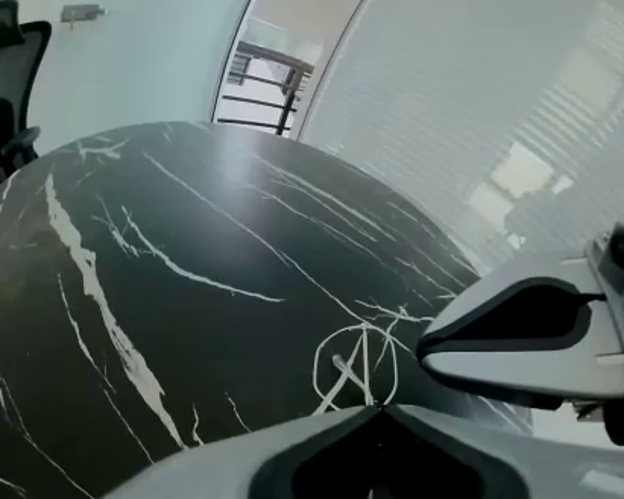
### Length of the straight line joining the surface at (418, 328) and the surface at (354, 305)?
The estimated distance from the surface at (354, 305) to the surface at (418, 328) is 76 mm.

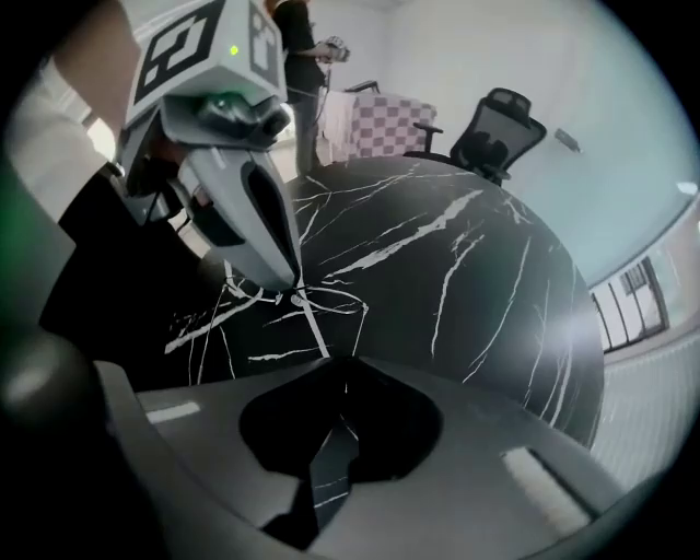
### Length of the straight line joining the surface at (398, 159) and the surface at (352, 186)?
The estimated distance from the surface at (352, 186) to the surface at (398, 159) is 168 mm.

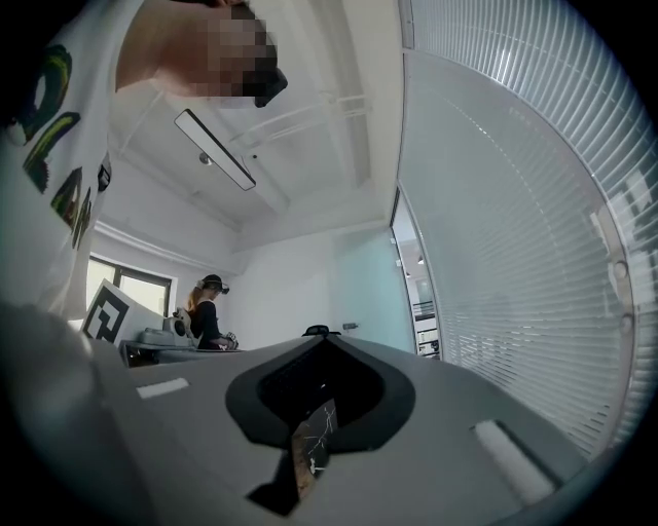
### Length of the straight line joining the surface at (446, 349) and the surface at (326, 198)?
The estimated distance from the surface at (326, 198) to the surface at (446, 349) is 2828 mm.

